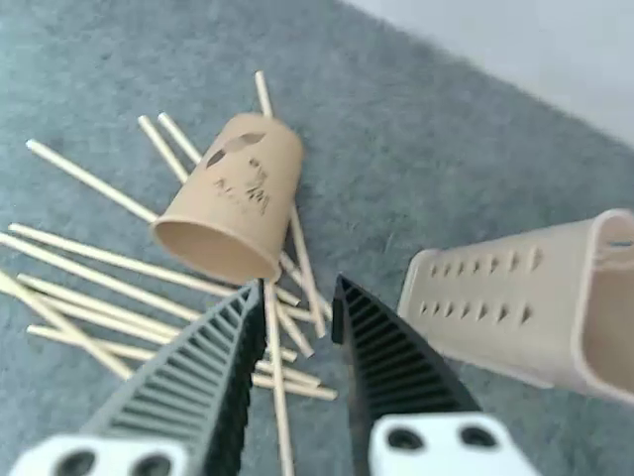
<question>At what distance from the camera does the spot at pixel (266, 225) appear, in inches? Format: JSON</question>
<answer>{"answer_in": 9.1}</answer>
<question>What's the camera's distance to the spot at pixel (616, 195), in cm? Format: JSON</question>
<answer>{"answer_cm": 39.1}</answer>
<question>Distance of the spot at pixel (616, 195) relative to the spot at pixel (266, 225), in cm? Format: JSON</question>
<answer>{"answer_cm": 33.0}</answer>
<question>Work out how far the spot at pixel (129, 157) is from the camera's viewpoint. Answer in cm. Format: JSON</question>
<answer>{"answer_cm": 29.0}</answer>
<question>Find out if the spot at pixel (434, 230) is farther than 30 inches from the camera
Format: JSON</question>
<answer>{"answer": false}</answer>
